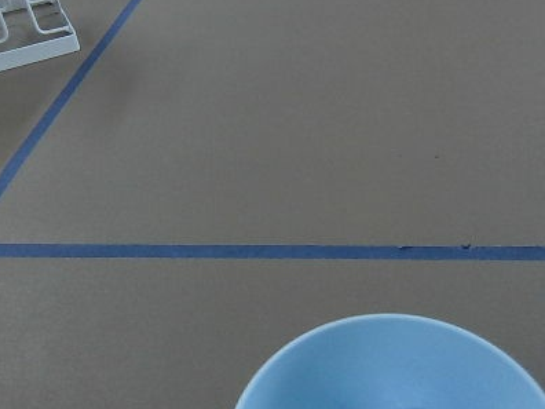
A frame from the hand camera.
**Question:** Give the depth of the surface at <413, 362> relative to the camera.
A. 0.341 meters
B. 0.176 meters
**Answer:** B

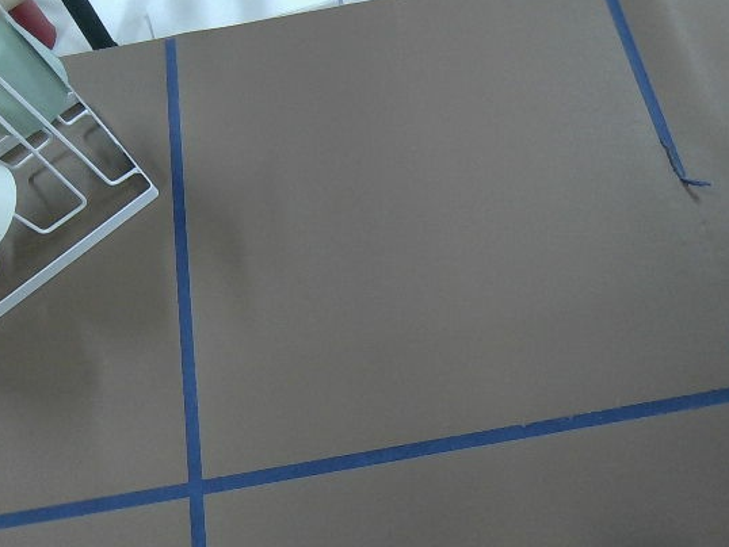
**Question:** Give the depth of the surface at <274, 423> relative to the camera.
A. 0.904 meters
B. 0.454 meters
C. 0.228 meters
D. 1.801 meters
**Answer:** B

